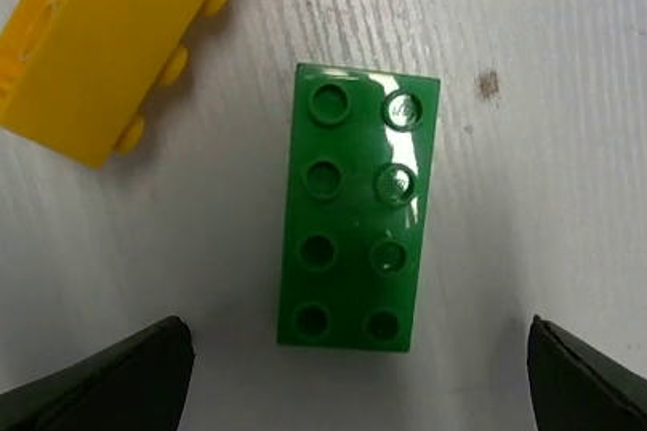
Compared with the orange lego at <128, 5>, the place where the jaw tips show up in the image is lower.
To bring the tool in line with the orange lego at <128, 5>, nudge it left.
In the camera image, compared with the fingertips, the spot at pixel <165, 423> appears lower.
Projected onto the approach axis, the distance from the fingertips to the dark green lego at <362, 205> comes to 15 mm.
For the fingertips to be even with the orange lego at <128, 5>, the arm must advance 20 mm.
